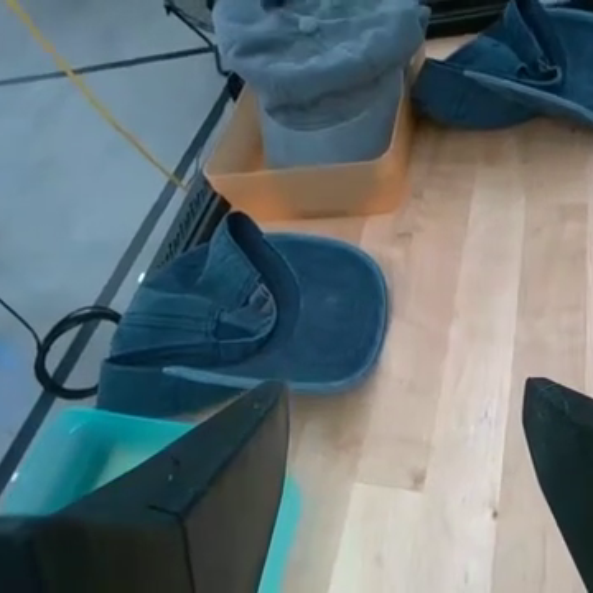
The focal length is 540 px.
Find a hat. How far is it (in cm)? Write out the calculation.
Location: (264, 307)
Edges: (118, 325), (386, 289)
Apparent span = sqrt((386 - 118)**2 + (325 - 289)**2) = 270 px
Real span ~ 22.5 cm
Distance from the camera = focal length * real span / apparent span = 540 * 22.5 / 270 = 45.0 cm
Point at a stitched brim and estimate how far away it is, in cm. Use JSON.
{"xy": [318, 354], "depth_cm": 40.4}
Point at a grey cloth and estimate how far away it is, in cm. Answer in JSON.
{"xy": [318, 51], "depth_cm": 48.2}
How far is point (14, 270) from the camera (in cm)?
216.1
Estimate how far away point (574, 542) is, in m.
0.087
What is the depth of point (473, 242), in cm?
44.3
